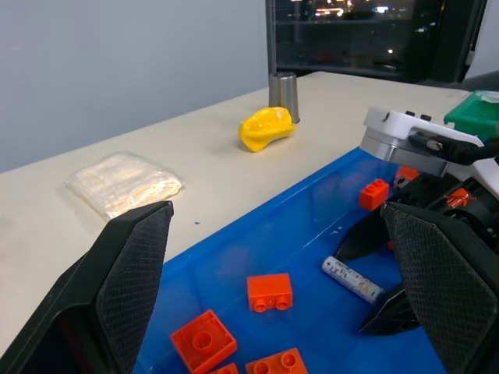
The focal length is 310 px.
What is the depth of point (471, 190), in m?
0.166
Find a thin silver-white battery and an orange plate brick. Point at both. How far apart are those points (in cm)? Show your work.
Thin silver-white battery: pixel (333, 266), depth ~ 23.1 cm
Orange plate brick: pixel (203, 343), depth ~ 18.6 cm
Offset across the image ~ 9.8 cm
Depth offset = 23.1 - 18.6 = 4.5 cm
Straight-line distance = sqrt(offset across the image**2 + depth offset**2) = sqrt(9.8**2 + 4.5**2) = 10.8 cm
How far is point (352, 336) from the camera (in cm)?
19.4
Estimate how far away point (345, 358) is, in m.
0.182
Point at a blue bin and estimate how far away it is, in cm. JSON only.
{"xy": [288, 235], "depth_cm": 24.5}
